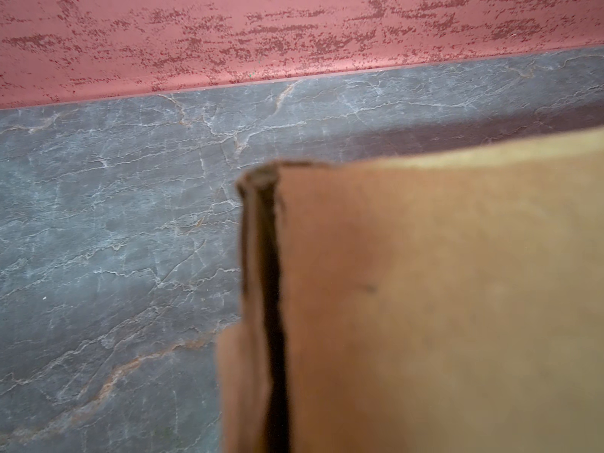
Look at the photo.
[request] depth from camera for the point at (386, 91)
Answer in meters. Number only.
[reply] 0.267
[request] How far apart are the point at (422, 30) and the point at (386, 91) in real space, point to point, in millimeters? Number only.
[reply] 81
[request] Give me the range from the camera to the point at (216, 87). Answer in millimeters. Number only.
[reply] 293
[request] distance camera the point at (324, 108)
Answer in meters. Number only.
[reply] 0.264
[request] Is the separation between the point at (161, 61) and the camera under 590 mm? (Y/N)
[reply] Y.
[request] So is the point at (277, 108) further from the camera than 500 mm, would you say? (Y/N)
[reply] N.
